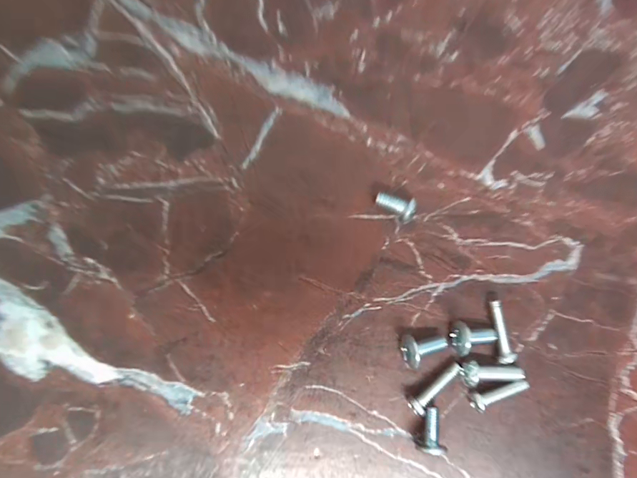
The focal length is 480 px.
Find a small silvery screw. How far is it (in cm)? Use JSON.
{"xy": [419, 401], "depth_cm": 17.2}
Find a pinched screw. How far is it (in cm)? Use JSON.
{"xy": [476, 371], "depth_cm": 17.4}
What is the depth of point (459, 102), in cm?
16.7
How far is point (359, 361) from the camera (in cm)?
17.2
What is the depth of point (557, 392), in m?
0.188
